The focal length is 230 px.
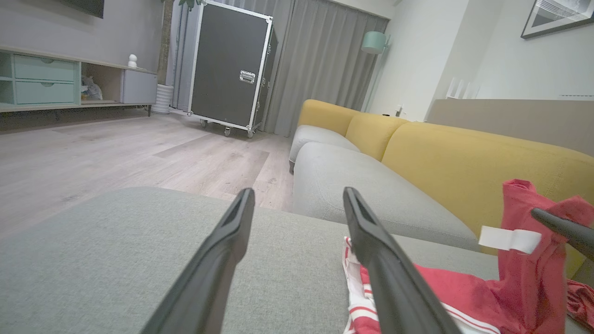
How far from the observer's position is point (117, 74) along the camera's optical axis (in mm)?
2003

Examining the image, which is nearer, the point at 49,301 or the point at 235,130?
the point at 49,301

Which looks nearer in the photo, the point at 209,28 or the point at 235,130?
the point at 209,28

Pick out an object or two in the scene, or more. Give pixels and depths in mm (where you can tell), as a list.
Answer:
- white label (508, 239)
- black wheeled case (229, 65): 2355 mm
- yellow backrest (464, 152): 931 mm

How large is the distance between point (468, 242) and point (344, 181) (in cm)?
42.7

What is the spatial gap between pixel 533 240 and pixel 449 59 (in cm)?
196.5

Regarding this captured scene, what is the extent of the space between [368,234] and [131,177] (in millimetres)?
1400

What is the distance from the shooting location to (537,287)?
8.82 inches

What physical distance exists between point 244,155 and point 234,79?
93.1 cm

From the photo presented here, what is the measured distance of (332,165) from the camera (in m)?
1.002

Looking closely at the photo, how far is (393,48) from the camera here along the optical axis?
2.842 metres

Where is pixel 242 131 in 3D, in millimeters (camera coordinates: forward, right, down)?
(2915, -689, -573)

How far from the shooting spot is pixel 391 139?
1628 millimetres

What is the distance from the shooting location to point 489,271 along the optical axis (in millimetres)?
415

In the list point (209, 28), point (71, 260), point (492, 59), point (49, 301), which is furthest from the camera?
point (209, 28)

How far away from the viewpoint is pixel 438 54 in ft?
5.956

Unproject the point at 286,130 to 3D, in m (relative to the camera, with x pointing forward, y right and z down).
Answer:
(3.666, -0.164, -0.743)

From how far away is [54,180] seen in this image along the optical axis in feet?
3.152
